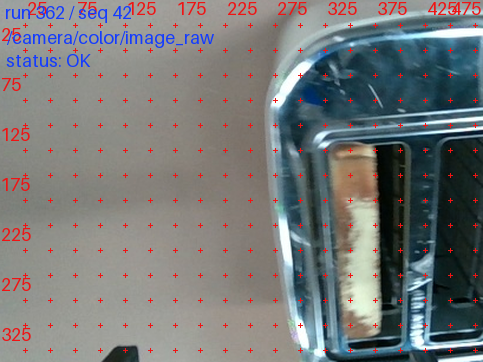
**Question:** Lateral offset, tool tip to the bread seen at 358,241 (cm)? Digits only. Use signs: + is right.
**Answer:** 3.8

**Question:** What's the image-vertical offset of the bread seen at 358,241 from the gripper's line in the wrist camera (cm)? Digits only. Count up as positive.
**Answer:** 2.4

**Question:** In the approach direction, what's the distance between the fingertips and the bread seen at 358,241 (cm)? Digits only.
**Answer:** 8.8

